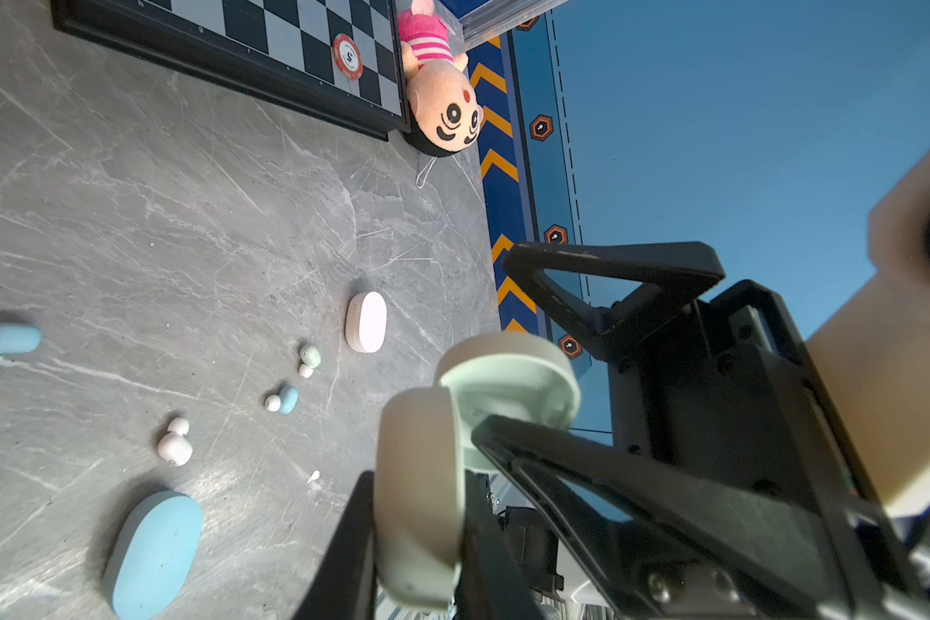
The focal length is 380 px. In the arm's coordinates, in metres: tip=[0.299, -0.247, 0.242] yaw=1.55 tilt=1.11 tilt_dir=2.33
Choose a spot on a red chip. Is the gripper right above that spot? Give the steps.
Red chip: pixel (345, 51)
Where the gripper would land: (89, 421)
Error right in the picture ≈ 0.143 m
Error up in the picture ≈ 0.314 m
Picture right, in the arm's axes = (cos(yaw), sin(yaw)) = (cos(1.55), sin(1.55)) = (0.021, 1.000)
Picture up, in the arm's axes = (-sin(yaw), cos(yaw)) = (-1.000, 0.021)
Move = error right * picture right + error up * picture up = 0.143 * (0.021, 1.000) + 0.314 * (-1.000, 0.021) = (-0.311, 0.150) m
Target = tip + move = (0.299, -0.247) + (-0.311, 0.150) = (-0.012, -0.097) m
Length of the move = sqrt((-0.311)^2 + 0.150^2) = 0.345 m
Lined up (within 0.02 m)? 0.345 >= 0.02, so no
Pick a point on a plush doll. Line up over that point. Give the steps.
Plush doll: pixel (446, 112)
Where the gripper would land: (89, 421)
Error right in the picture ≈ 0.280 m
Error up in the picture ≈ 0.314 m
Picture right, in the arm's axes = (cos(yaw), sin(yaw)) = (cos(1.55), sin(1.55)) = (0.021, 1.000)
Picture up, in the arm's axes = (-sin(yaw), cos(yaw)) = (-1.000, 0.021)
Move = error right * picture right + error up * picture up = 0.280 * (0.021, 1.000) + 0.314 * (-1.000, 0.021) = (-0.308, 0.287) m
Target = tip + move = (0.299, -0.247) + (-0.308, 0.287) = (-0.009, 0.040) m
Length of the move = sqrt((-0.308)^2 + 0.287^2) = 0.421 m
Lined up before the move (within 0.02 m)? 0.421 >= 0.02, so no
